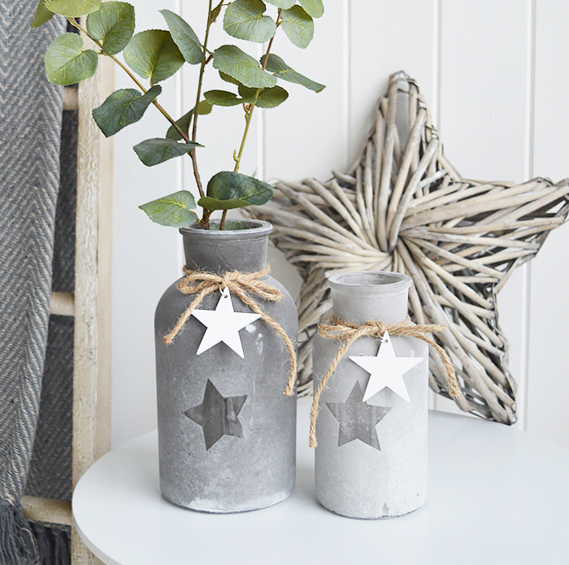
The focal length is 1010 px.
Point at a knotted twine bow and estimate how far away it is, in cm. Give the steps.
Position in the image: (375, 331)
Endpoints: (326, 371), (445, 329)
Size in the image = √((445 − 326)² + (371 − 329)²) = 126 px
True size ≈ 8.6 cm
Distance from the camera = focal length × true size ÷ size in the image = 1010 × 8.6 ÷ 126 = 68.9 cm
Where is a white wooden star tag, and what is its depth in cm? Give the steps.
Position in the image: (386, 369)
Endpoints: (381, 338), (408, 402)
Size in the image = √((408 − 381)² + (402 − 338)²) = 69 px
True size ≈ 4.7 cm
Distance from the camera = focal length × true size ÷ size in the image = 1010 × 4.7 ÷ 69 = 68.8 cm
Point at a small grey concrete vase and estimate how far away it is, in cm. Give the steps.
Position in the image: (226, 383)
Endpoints: (226, 229), (226, 510)
Size in the image = 510 − 229 = 281 px
True size ≈ 19.5 cm
Distance from the camera = focal length × true size ÷ size in the image = 1010 × 19.5 ÷ 281 = 70.1 cm
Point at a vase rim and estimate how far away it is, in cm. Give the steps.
Position in the image: (229, 234)
Endpoints: (180, 232), (271, 229)
Size in the image = √((271 − 180)² + (232 − 229)²) = 91 px
True size ≈ 6.3 cm
Distance from the camera = focal length × true size ÷ size in the image = 1010 × 6.3 ÷ 91 = 69.9 cm
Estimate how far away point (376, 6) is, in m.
0.927
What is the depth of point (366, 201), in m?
0.893
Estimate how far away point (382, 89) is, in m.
0.941
